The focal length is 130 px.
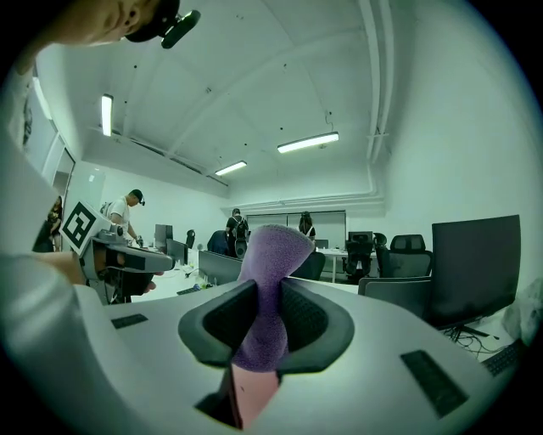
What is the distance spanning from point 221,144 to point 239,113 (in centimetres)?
119.5

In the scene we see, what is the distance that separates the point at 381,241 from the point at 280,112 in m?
2.79

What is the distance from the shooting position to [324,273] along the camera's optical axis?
10.167 feet

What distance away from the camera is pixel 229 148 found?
3.28 metres

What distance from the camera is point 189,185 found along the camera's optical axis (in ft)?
12.97

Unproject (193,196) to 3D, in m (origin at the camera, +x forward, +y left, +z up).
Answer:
(4.033, 2.688, 0.642)

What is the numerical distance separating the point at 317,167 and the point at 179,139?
3.75 metres

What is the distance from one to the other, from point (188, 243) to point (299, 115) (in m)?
3.65

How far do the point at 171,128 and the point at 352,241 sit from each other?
15.946 ft

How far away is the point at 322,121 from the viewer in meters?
2.17

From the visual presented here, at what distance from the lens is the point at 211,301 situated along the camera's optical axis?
6.1cm

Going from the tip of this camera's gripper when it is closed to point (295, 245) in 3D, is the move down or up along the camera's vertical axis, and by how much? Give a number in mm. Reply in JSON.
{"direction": "up", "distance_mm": 28}

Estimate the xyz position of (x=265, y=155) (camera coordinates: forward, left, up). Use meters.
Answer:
(3.526, 0.157, 1.723)

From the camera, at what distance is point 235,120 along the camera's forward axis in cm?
234.2

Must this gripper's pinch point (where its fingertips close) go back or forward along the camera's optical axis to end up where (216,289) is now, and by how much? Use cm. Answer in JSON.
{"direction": "back", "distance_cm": 2.8}

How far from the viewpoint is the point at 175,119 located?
211.1cm

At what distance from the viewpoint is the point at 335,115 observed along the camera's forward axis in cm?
195.3

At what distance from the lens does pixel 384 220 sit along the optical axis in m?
2.55

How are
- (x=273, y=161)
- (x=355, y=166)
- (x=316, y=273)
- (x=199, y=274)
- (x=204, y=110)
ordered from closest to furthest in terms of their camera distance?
(x=199, y=274), (x=316, y=273), (x=204, y=110), (x=355, y=166), (x=273, y=161)

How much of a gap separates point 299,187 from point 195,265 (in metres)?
3.15

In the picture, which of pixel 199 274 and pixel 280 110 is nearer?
pixel 199 274

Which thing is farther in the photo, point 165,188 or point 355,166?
point 165,188

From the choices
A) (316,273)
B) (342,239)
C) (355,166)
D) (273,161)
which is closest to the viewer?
(316,273)

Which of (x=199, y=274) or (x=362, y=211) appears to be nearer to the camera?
(x=199, y=274)

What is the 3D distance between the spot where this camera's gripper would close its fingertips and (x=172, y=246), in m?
1.89

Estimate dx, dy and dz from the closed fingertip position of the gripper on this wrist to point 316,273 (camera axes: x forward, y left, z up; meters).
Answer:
(1.026, -0.445, -0.513)

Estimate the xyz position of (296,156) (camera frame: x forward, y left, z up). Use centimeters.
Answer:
(337.5, -72.8, 163.9)
